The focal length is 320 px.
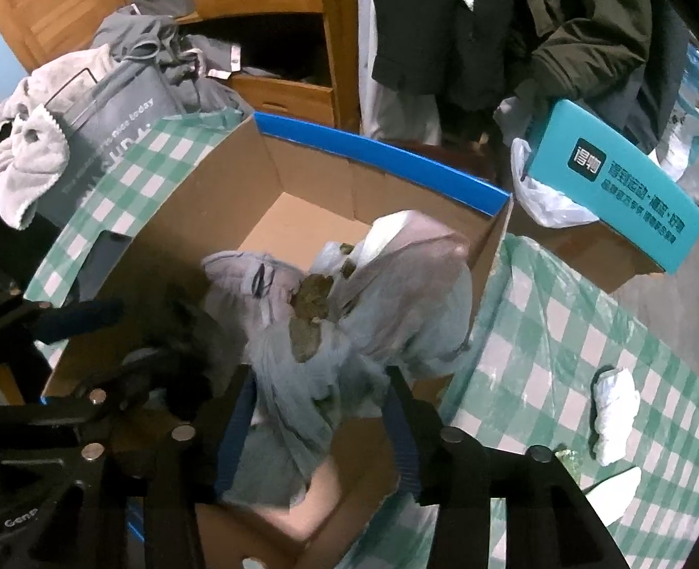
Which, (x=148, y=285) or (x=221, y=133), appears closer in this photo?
(x=148, y=285)

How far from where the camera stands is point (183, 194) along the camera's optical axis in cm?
22.0

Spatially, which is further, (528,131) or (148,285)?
(528,131)

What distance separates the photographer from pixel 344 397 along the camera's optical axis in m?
0.103

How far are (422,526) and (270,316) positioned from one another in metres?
0.211

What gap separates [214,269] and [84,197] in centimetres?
39.9

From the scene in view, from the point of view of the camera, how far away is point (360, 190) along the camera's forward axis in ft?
0.872

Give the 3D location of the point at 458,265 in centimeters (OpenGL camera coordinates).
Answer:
(3.9, 0.7, -10.9)

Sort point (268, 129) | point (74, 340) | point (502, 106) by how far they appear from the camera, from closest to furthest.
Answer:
point (74, 340)
point (268, 129)
point (502, 106)

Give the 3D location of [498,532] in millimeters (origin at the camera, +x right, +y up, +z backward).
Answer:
(140, -215, -191)

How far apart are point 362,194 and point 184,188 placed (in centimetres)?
15.0

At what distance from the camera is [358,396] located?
0.105m

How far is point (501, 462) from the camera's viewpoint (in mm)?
68

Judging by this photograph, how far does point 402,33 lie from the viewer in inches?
14.34

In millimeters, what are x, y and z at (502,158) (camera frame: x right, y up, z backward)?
(341, 275, -600)

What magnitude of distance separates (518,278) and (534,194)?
0.713 feet

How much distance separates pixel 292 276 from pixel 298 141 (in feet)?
0.376

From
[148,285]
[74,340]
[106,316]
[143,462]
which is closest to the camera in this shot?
[143,462]

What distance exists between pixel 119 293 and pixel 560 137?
21.09 inches

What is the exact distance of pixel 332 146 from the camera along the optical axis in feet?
0.767

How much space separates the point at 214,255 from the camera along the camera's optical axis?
0.235 m

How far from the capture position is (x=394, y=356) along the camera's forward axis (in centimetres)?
11.3

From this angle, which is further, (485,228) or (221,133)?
(221,133)
